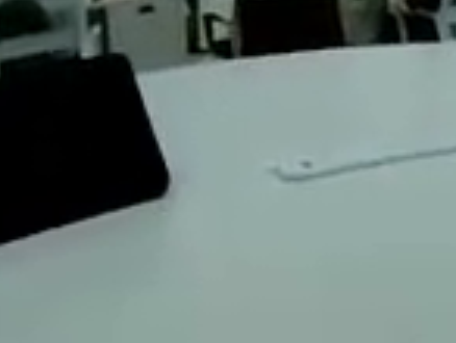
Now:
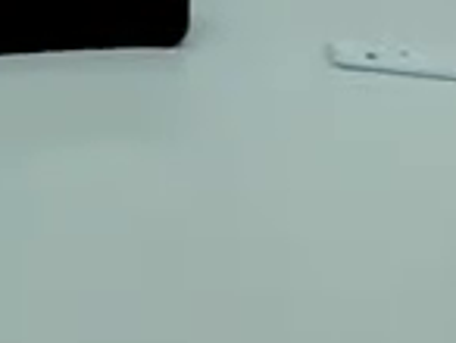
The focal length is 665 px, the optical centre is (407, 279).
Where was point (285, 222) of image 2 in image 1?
[353, 291]
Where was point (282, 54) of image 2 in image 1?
[249, 179]
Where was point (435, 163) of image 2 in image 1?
[409, 227]
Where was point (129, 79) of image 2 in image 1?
[160, 228]
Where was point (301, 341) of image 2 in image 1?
out of view
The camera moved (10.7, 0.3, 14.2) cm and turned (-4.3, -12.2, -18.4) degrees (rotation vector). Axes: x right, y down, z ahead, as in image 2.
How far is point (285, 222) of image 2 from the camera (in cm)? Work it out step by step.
Match in image 1: (353, 291)
Lens distortion: small
With the camera's turn undone = (353, 291) rotated by (4.3, 12.2, 18.4) degrees = (500, 247)
Parallax in x = 500 - 285 = 215 px
Pixels from centre = 500 - 407 = 93 px
Depth = (focal length × move right - pixels from centre × move ahead) / parallax = (665 × 10.7 - 93 × 14.2) / 215 = (7115.5 - 1320.6) / 215 = 5794.9 / 215 = 27.0 cm
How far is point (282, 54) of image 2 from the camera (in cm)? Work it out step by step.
Match in image 1: (249, 179)
Lens distortion: too large to triangulate
Depth ≈ 42.7 cm
